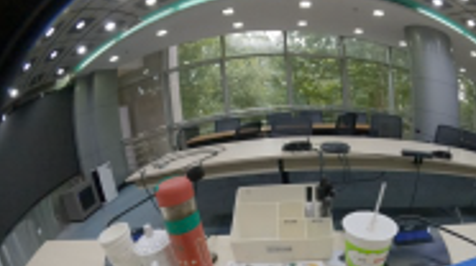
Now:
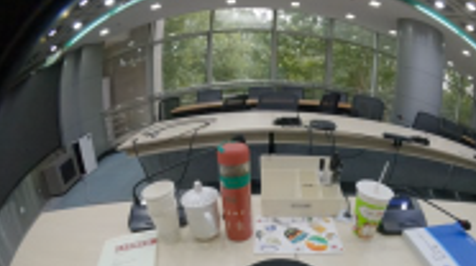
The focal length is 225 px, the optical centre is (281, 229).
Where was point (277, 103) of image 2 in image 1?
[292, 129]
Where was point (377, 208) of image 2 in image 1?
[373, 252]
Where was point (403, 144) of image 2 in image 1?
[423, 161]
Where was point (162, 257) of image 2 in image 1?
out of view
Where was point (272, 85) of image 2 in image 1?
[290, 111]
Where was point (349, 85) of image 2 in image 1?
[370, 106]
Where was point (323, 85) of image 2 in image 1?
[343, 108]
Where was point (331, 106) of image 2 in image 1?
[349, 128]
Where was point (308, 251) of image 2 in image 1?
out of view
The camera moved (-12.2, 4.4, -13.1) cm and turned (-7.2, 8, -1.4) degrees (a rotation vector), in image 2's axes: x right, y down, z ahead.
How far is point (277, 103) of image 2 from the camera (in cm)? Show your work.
Match in image 1: (292, 129)
Lens distortion: too large to triangulate
Depth ≈ 223.4 cm
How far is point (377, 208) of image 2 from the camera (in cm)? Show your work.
Match in image 1: (373, 252)
Lens distortion: too large to triangulate
Depth ≈ 47.4 cm
